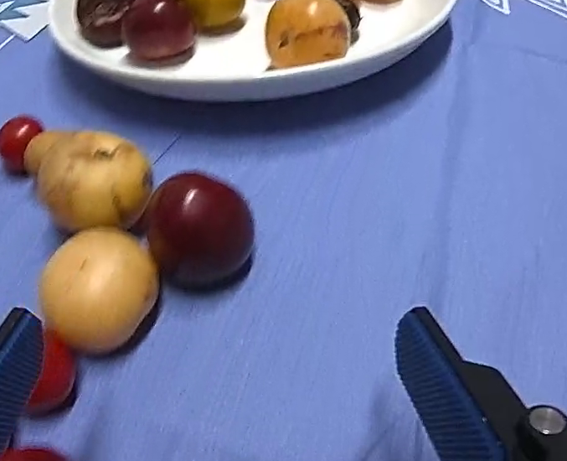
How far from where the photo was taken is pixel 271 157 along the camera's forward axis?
23.3 centimetres

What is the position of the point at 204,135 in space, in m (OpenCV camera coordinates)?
(-0.038, -0.046, 0.244)

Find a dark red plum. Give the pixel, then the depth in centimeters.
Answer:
(200, 227), 17.1 centimeters

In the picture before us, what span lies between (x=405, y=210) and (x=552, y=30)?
200mm

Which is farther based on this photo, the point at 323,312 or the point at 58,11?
the point at 58,11

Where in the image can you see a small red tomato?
(15,140)

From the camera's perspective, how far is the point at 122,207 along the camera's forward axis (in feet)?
0.614

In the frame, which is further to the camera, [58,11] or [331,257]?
[58,11]

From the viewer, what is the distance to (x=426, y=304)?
183mm

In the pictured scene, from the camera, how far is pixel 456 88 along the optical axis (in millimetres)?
259

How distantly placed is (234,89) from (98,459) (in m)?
0.159

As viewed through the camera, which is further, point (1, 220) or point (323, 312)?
point (1, 220)

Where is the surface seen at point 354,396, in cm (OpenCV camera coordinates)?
(2.4, 5.4, 16.3)

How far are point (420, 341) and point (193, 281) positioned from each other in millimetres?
97

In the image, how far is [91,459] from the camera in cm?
14.9

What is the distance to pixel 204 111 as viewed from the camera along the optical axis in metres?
0.256

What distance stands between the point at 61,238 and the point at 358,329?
0.423 ft

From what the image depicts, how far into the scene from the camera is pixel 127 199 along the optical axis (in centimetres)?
18.8

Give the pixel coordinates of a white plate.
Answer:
(429, 22)

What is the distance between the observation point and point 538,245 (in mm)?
195
